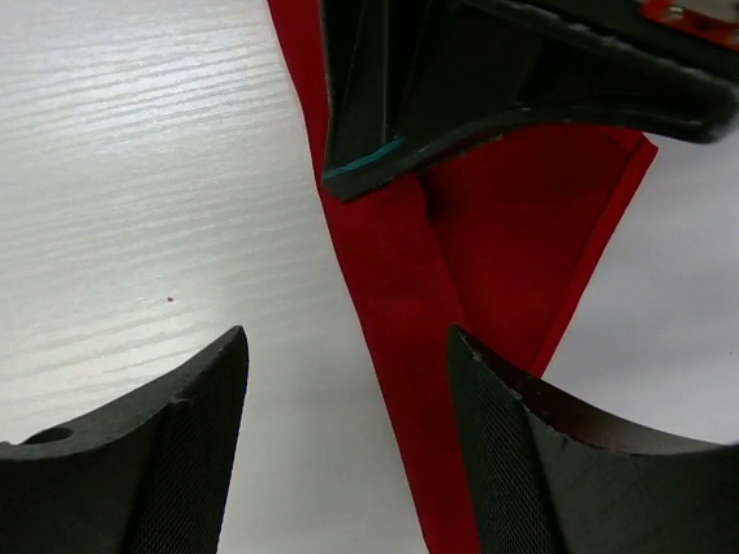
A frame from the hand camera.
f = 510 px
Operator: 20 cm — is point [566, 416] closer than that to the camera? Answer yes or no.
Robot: Yes.
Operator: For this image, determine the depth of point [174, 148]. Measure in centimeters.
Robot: It's 18.5 cm away.
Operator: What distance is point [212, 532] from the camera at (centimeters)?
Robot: Around 11.1 cm.
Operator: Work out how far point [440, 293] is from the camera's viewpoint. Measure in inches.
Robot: It's about 8.0 in away.
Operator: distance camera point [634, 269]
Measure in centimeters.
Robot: 21.6 cm from the camera.
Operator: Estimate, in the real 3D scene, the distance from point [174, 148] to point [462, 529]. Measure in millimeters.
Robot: Around 190 mm, point to point.
